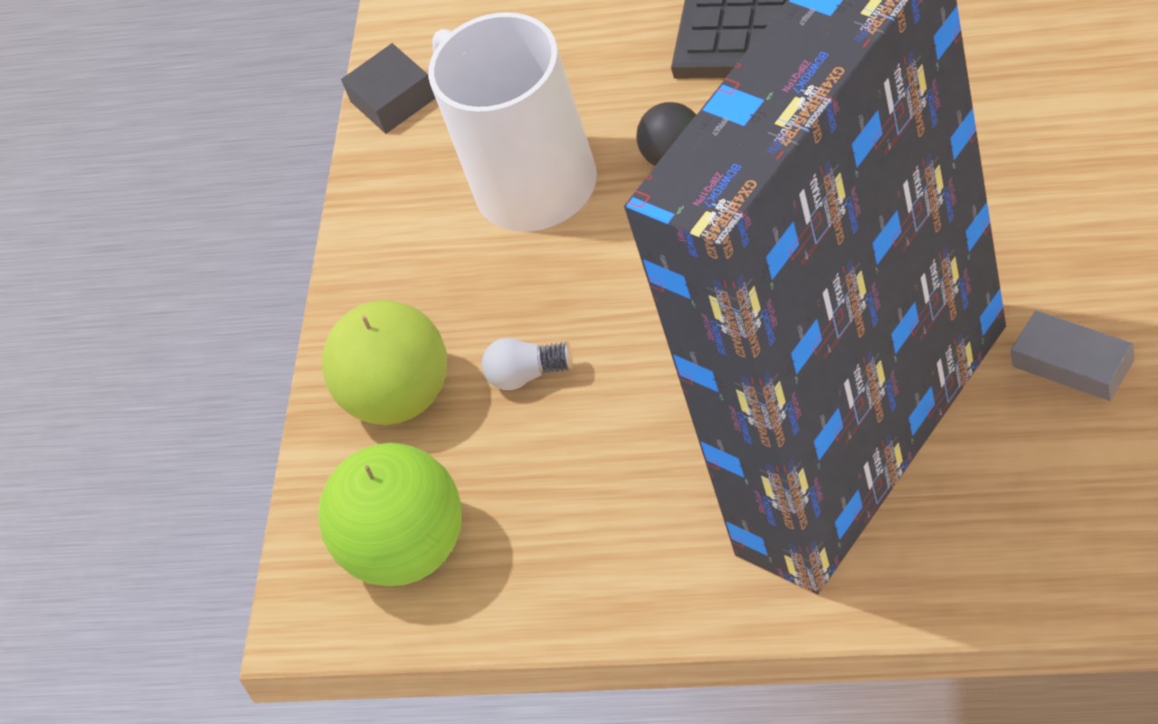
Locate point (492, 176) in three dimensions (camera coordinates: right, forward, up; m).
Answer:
(-0.050, 1.552, 0.107)

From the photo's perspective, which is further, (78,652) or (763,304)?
(78,652)

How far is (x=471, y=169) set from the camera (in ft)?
5.120

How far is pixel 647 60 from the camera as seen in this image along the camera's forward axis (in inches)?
64.97

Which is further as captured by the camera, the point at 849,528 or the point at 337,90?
the point at 337,90

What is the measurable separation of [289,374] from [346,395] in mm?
1079

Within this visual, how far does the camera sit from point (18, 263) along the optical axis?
2.721 meters

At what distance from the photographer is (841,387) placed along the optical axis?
4.350 feet

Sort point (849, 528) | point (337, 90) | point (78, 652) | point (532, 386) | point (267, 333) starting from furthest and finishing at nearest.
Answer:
1. point (337, 90)
2. point (267, 333)
3. point (78, 652)
4. point (532, 386)
5. point (849, 528)

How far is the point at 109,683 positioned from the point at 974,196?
49.02 inches

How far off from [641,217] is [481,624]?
12.70 inches

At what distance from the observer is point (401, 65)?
166.3 cm

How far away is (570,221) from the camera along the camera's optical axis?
1586mm

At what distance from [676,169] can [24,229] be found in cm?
166.4

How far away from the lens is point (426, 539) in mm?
1413

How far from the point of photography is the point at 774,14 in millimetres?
1626

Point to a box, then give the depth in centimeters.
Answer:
(823, 269), 126.1 centimeters

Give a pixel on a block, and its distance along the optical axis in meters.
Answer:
(1072,355), 1.432 meters

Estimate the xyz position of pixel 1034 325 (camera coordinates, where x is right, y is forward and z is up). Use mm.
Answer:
(245, 1449, 20)
